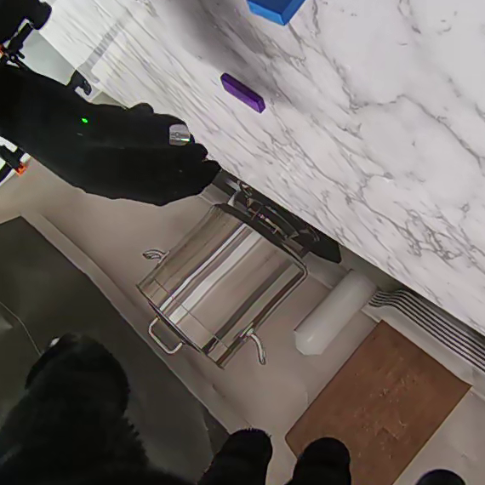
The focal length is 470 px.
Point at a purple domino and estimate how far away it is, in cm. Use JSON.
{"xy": [231, 83], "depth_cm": 41.7}
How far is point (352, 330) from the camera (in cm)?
74.4
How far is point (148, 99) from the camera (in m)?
0.772
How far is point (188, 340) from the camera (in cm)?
82.7
